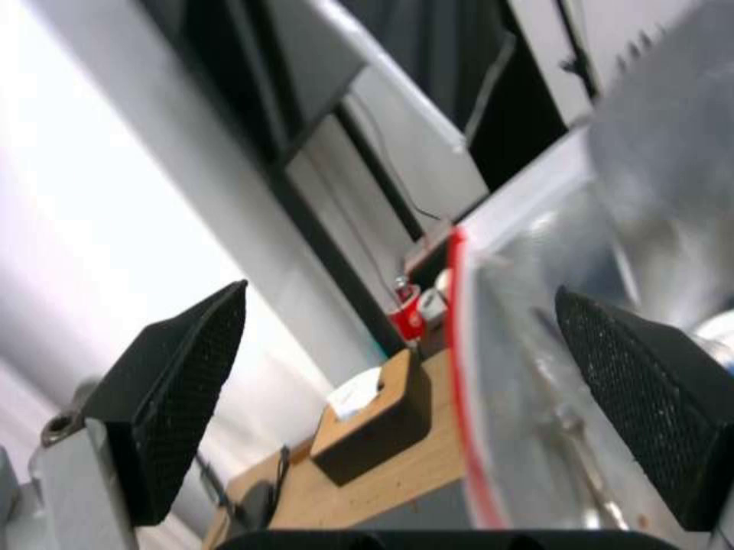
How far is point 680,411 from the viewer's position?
73 mm

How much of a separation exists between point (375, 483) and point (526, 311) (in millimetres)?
481

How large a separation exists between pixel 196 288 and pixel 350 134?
2.055ft

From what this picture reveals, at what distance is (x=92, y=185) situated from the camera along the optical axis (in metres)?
0.723

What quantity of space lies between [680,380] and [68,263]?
1024 millimetres

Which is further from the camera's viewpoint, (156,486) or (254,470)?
(254,470)

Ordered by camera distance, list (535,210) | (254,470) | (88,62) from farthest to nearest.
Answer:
(254,470), (88,62), (535,210)

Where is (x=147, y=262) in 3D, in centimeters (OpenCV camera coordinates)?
(-47.2, -2.1, 78.3)

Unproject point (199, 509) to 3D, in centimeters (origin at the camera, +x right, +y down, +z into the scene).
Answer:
(-53.5, 55.3, 116.0)

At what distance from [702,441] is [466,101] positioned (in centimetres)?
84.8

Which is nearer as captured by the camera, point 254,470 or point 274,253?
point 274,253

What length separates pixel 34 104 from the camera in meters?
0.662

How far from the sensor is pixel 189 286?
0.800m

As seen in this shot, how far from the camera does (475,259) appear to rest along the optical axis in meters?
0.263

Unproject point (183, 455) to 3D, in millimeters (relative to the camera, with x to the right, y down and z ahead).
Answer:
(-41, 30, 82)

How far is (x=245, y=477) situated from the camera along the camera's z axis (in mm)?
1034

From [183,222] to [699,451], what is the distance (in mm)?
799

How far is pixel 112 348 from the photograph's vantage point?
2.928ft

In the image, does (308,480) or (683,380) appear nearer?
(683,380)

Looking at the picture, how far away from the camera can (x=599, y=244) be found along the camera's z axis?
26.1cm

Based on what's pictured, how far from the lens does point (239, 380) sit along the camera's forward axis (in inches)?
35.12

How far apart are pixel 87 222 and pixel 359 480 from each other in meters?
0.679

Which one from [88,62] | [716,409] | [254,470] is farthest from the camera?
[254,470]
